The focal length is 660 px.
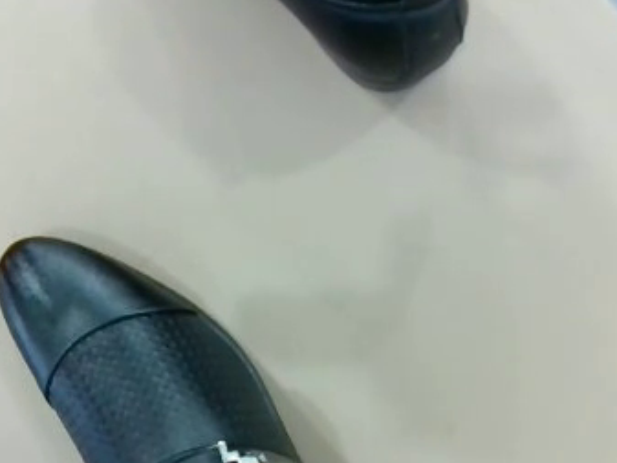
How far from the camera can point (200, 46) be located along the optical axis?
1.092 feet

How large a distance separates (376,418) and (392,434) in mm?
12

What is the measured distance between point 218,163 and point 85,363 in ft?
0.389

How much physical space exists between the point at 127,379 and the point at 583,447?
23.3cm

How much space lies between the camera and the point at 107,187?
33.3cm

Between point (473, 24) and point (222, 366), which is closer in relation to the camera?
point (222, 366)

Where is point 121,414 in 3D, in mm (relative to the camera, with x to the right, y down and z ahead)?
(-80, 78, 269)

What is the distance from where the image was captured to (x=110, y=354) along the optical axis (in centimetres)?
28.1

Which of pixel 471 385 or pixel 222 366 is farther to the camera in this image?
pixel 471 385

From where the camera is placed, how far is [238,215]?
1.077 feet

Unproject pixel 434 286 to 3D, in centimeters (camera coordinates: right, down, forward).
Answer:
(6.2, 2.6, 32.2)

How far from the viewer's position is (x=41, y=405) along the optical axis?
33.0 cm

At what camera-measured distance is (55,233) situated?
333 mm

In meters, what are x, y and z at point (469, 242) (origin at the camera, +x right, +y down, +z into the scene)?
(0.080, 0.004, 0.322)

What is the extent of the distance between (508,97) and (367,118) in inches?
2.88

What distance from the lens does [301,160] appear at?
12.91 inches

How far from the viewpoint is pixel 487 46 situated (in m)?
0.325

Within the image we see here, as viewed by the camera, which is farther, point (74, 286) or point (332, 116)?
point (332, 116)

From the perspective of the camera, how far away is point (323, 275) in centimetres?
32.5

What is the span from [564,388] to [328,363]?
0.123 m

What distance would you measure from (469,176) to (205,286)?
143 millimetres
